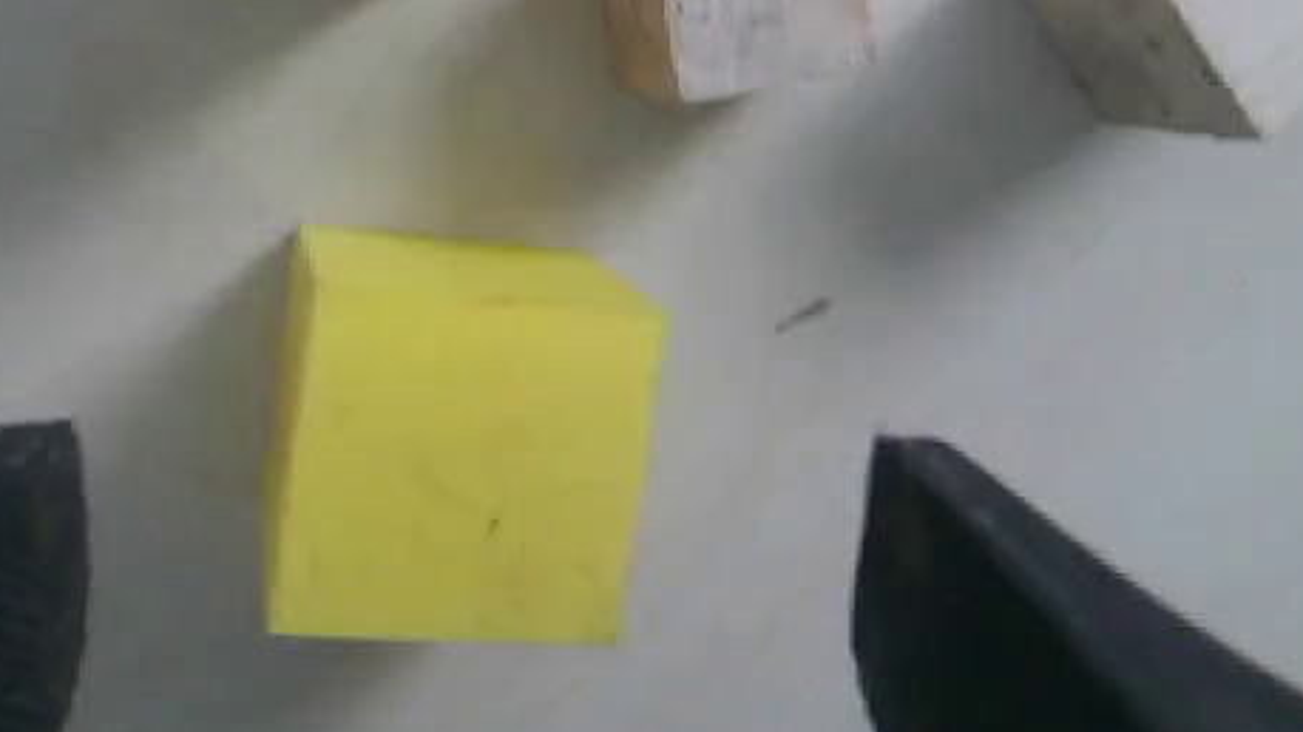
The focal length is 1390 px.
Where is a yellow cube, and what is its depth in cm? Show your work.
Pixel: (469, 381)
Edges: (280, 429), (641, 463)
Span in the image = sqrt((641 - 280)^2 + (463 - 429)^2) = 363 px
Real span ≈ 6.0 cm
Depth = focal length * real span / span in the image = 1390 * 6.0 / 363 = 23.0 cm
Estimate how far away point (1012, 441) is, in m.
0.313
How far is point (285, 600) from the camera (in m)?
0.224
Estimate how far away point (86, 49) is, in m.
0.268
